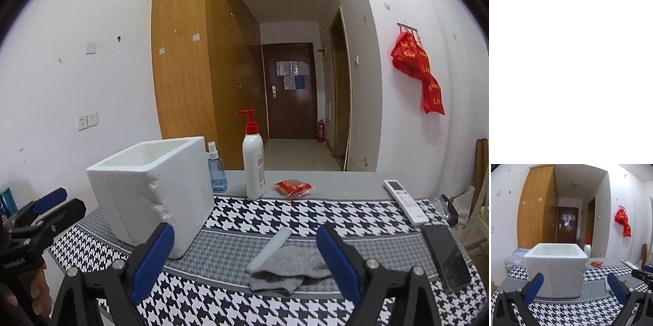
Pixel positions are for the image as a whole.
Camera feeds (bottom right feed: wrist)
How far away does the spot at pixel (x=596, y=197) sit from the point where this was shot (feet)? A rough figure will do. around 6 feet
How far away does the spot at pixel (x=523, y=251) sit from the point where this was shot (feet)? A rough figure will do. around 4 feet
How far away does the spot at pixel (x=559, y=223) sit from the point where this was shot (feet)? A rough figure will do. around 12 feet
How far away does the spot at pixel (x=613, y=234) sit from the point where this was shot (feet)? A rough figure will do. around 5 feet
How far away does the spot at pixel (x=593, y=237) sit from the point where this was shot (feet)? A rough figure will do. around 7 feet
How far away does the spot at pixel (x=592, y=240) sit from the point where this was shot (feet)? A rough figure will do. around 8 feet
the camera and the houndstooth cloth at (x=562, y=313) more than 0.32 feet apart? yes
